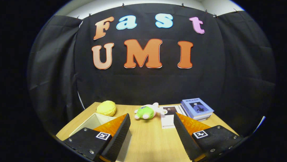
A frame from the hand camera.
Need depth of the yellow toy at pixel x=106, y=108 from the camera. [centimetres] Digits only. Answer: 57.2
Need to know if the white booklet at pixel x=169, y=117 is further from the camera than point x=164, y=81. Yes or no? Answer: No
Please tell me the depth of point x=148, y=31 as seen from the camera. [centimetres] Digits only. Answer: 71.2
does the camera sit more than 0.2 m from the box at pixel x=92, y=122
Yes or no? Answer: Yes
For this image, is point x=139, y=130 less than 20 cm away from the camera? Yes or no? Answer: No
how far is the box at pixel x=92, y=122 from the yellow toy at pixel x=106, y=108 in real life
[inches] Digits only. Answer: 8.7
